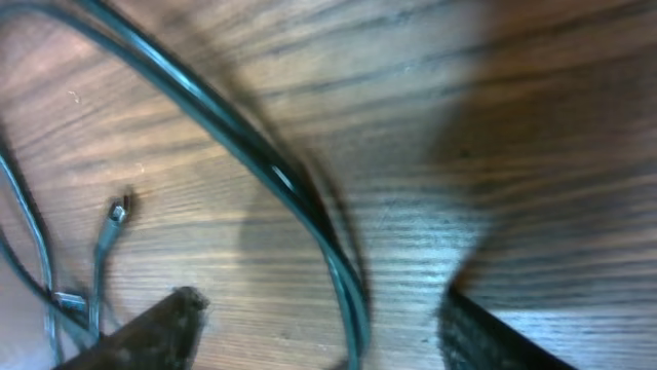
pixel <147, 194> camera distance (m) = 0.12
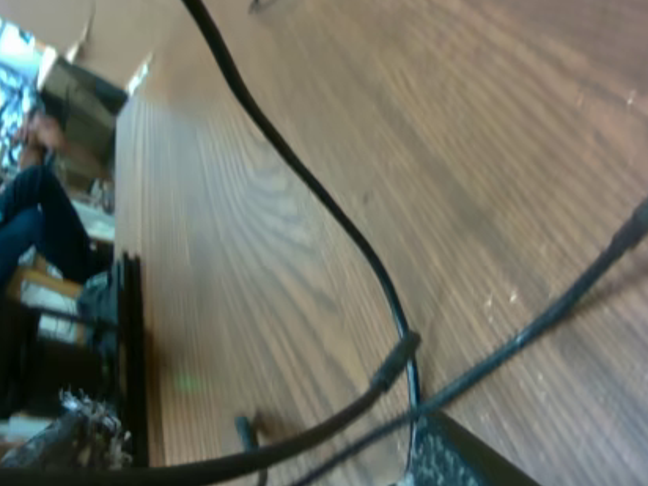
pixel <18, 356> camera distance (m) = 0.34
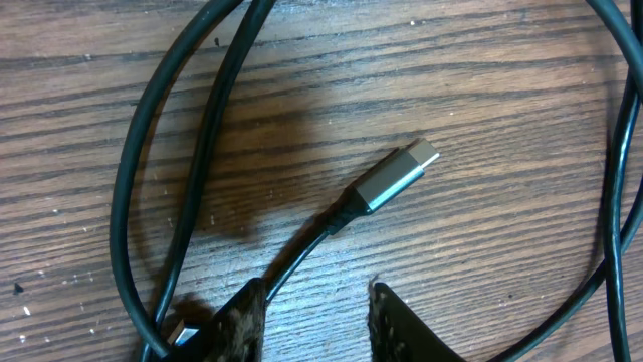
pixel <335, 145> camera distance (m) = 0.10
